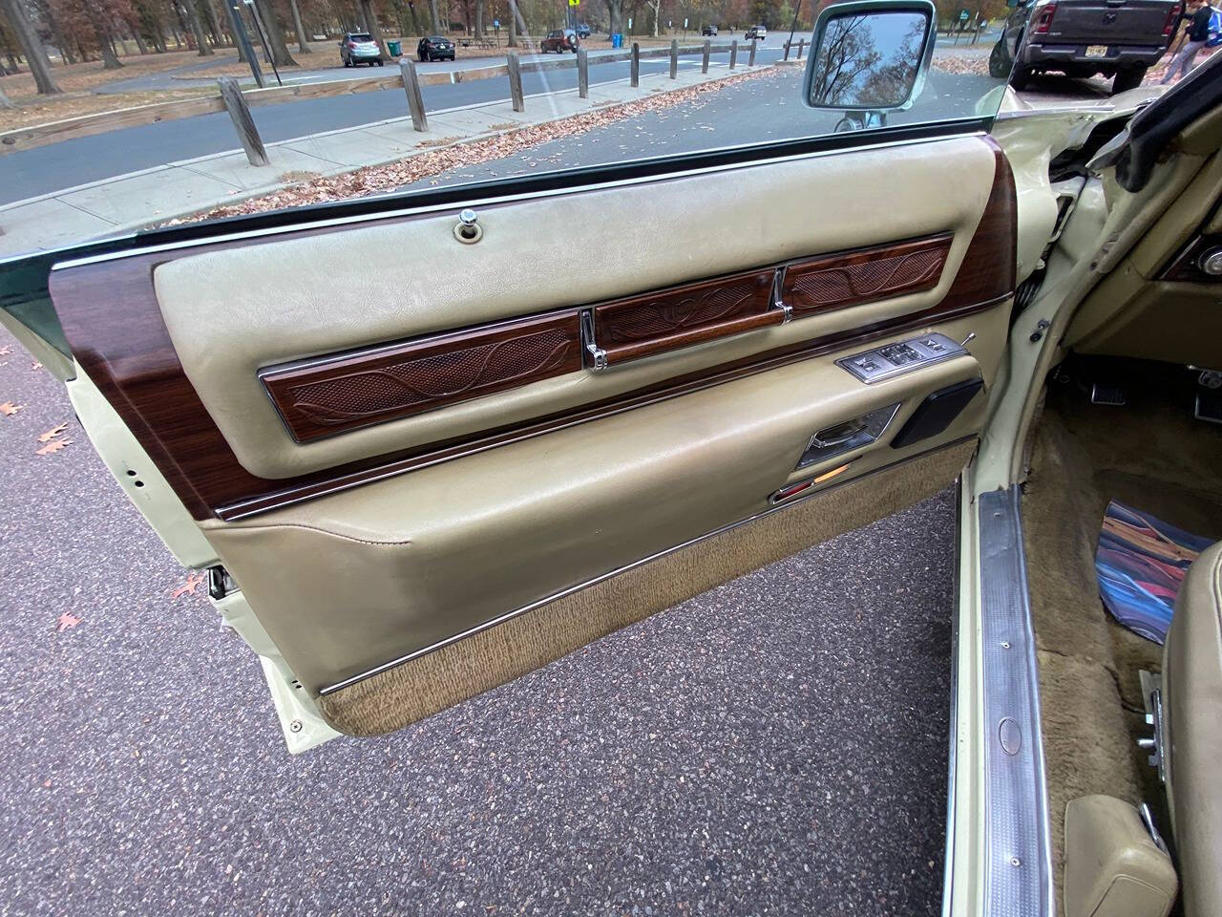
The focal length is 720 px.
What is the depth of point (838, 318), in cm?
113.4
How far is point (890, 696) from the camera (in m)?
1.383
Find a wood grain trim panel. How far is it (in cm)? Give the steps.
Location: (226, 489)
Edges: (109, 401), (1011, 291)
Apparent size = √((1011 − 109)² + (401 − 291)²) = 909 px
True size ≈ 97.9 cm
Depth = focal length × true size ÷ apparent size = 720 × 97.9 ÷ 909 = 77.5 cm
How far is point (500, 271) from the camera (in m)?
0.868
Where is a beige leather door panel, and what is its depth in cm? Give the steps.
Location: (558, 400)
Edges: (169, 480), (1004, 305)
Apparent size = √((1004 − 169)² + (480 − 305)²) = 853 px
True size ≈ 114.7 cm
Depth = focal length × true size ÷ apparent size = 720 × 114.7 ÷ 853 = 96.8 cm
